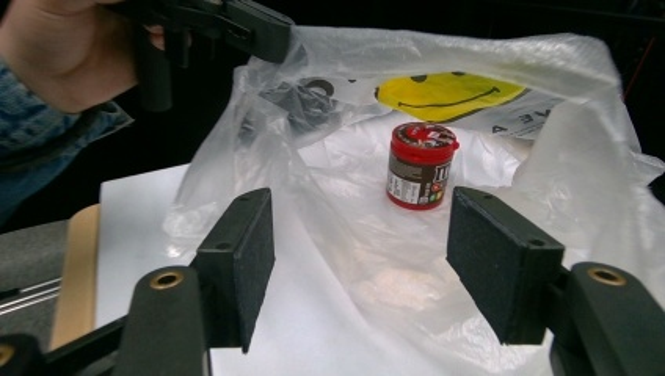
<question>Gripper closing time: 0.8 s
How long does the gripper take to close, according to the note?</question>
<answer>0.8 s</answer>
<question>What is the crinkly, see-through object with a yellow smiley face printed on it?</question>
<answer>A plastic bag</answer>
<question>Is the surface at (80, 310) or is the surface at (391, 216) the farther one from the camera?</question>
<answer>surface at (391, 216)</answer>
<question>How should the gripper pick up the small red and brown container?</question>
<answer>Grip it gently around its sides</answer>
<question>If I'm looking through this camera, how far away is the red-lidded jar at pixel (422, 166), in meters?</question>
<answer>0.337</answer>
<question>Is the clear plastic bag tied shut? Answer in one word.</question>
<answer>No</answer>
